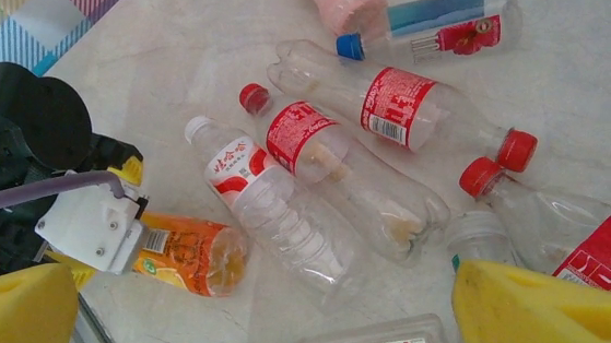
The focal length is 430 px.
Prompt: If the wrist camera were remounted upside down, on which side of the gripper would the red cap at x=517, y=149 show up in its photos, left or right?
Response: left

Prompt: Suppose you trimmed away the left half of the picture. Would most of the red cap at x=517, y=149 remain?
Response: yes

